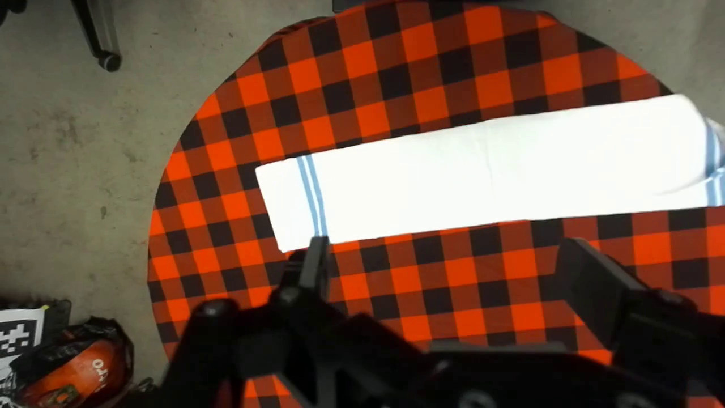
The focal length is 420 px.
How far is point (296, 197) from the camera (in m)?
0.626
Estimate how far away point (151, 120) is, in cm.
152.0
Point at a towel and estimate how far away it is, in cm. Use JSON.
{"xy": [620, 157], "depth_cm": 51.6}
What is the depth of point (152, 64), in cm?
145.8
